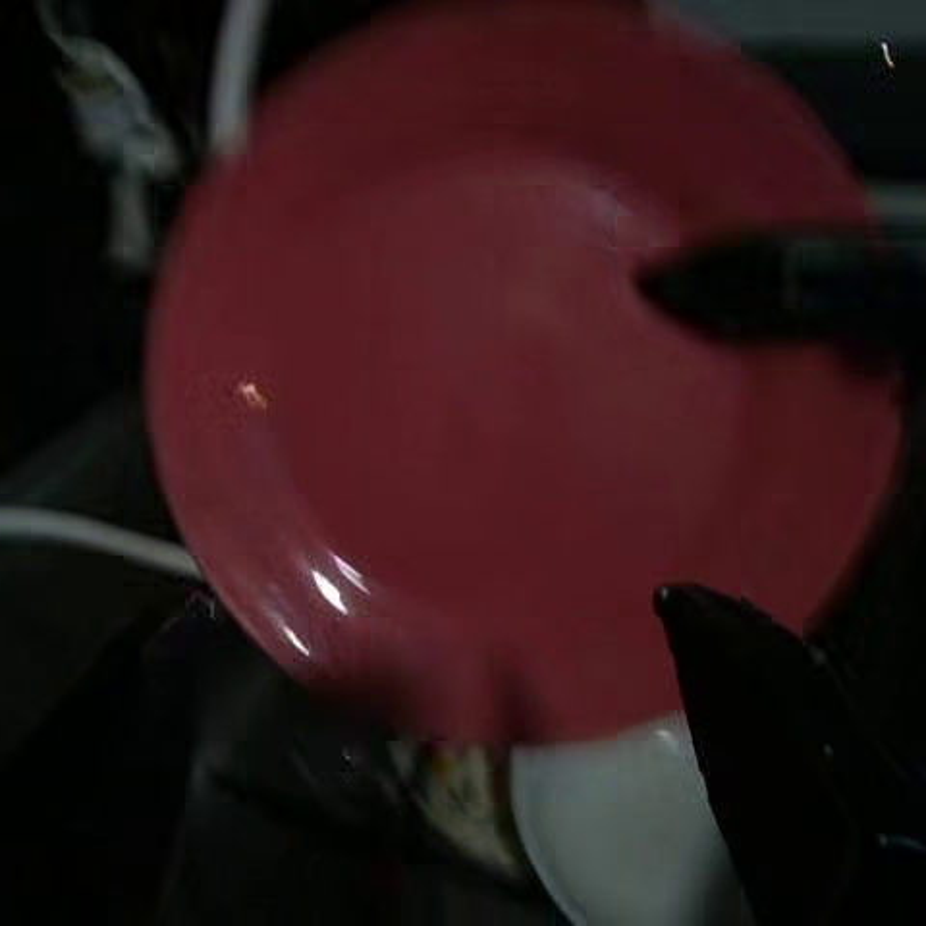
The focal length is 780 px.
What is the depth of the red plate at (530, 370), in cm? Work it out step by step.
Physical size ≈ 19.0 cm
Endpoints: (150, 389), (832, 355)
Apparent size = √((832 − 150)² + (389 − 355)²) = 683 px
Distance from the camera = focal length × physical size ÷ apparent size = 780 × 19.0 ÷ 683 = 21.7 cm
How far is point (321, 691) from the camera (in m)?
0.21
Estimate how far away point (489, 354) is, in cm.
21.7
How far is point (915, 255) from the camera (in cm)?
19.3
